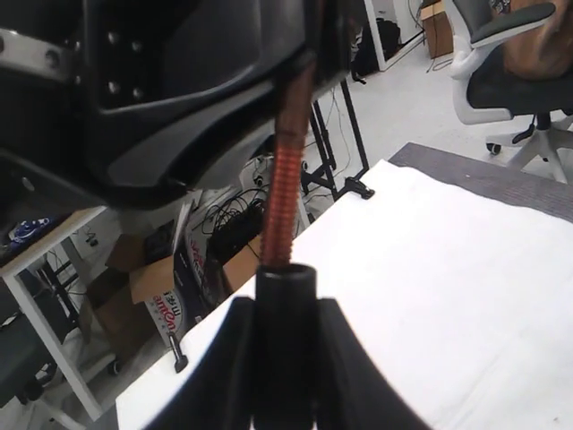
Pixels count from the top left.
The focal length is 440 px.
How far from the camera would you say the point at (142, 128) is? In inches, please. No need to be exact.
Estimated at 5 in.
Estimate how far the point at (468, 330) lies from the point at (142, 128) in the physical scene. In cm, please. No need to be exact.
approx 43 cm
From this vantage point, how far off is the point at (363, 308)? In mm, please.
The camera is 541 mm from the point at (363, 308).
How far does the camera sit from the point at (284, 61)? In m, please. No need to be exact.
Looks like 0.10 m.
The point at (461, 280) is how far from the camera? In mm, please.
It's 516 mm away.
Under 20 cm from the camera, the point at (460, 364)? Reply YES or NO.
NO
